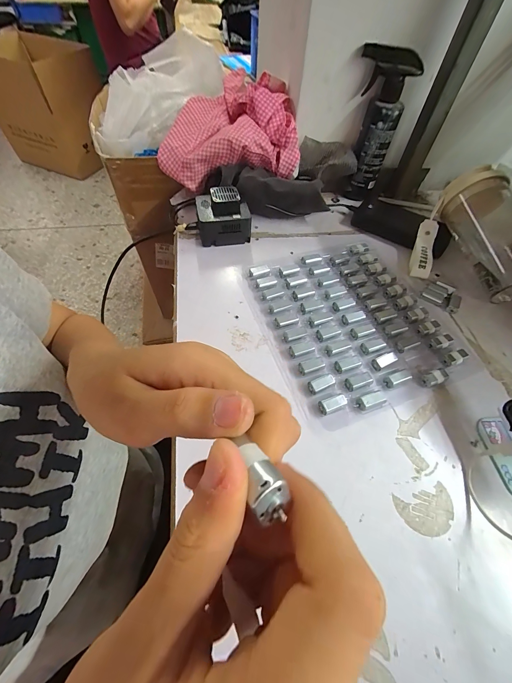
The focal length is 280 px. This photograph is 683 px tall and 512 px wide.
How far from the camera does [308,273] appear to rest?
1.363 ft

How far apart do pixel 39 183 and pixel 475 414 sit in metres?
2.42

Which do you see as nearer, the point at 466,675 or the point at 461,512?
the point at 466,675

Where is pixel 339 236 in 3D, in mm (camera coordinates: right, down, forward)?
(139, -176, 473)

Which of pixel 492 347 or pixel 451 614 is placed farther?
pixel 492 347

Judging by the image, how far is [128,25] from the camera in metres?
1.27

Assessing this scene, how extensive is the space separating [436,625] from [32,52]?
2.79m

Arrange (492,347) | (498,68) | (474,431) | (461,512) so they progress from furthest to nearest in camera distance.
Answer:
(498,68) → (492,347) → (474,431) → (461,512)

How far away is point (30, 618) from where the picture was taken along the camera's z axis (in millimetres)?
175

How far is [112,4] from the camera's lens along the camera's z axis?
126.3cm

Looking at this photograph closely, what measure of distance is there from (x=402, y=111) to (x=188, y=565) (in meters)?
0.62

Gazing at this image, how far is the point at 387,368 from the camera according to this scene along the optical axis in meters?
0.33

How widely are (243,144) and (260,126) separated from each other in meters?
0.06

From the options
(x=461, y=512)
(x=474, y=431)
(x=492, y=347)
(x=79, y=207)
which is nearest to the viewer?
(x=461, y=512)

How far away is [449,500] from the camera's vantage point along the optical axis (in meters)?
0.27

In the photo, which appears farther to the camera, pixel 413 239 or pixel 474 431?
pixel 413 239

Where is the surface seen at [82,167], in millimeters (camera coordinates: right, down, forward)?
(-1067, -1067, 1742)

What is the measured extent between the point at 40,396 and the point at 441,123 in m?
0.70

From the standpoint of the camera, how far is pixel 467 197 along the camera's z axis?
41.5cm

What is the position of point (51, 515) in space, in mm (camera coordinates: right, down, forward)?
(-142, 121, 197)

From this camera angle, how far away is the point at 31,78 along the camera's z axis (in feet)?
4.81

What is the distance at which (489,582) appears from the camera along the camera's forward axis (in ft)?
0.77

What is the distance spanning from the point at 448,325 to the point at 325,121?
434mm
